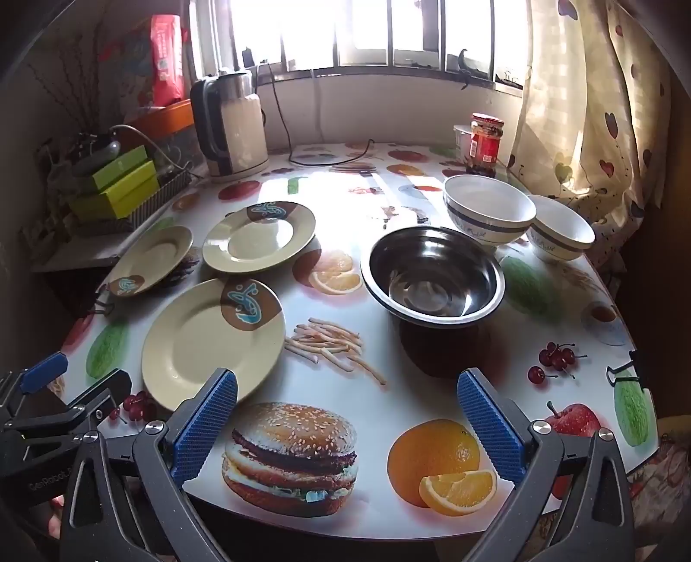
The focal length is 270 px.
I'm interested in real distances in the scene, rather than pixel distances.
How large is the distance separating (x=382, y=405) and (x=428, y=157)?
0.57 meters

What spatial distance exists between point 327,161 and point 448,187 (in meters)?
0.34

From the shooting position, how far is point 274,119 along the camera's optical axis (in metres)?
0.61

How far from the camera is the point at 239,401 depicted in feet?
0.56

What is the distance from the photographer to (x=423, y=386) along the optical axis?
18.6 cm

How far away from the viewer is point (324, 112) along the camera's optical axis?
23.45 inches

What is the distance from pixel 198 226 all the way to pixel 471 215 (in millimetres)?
386

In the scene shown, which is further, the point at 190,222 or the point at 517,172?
the point at 517,172

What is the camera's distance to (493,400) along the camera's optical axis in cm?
7.7

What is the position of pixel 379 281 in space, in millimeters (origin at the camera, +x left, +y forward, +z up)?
(-31, 241, 11)

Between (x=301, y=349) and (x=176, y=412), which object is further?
(x=301, y=349)

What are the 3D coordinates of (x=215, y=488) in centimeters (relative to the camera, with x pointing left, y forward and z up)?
(9.2, 13.3, -13.7)

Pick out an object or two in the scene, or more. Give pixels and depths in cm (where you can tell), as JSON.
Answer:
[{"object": "smaller", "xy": [559, 234]}, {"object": "larger", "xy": [488, 208], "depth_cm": 28.3}, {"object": "red-lidded jar", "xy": [486, 141], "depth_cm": 39.4}, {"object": "steel bowl", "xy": [432, 277], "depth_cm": 25.8}]

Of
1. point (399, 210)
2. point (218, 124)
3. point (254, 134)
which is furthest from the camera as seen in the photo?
point (254, 134)

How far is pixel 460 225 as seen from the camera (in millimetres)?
252

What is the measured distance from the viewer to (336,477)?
143 mm

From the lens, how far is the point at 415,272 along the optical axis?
0.862 feet

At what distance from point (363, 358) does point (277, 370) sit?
0.07m
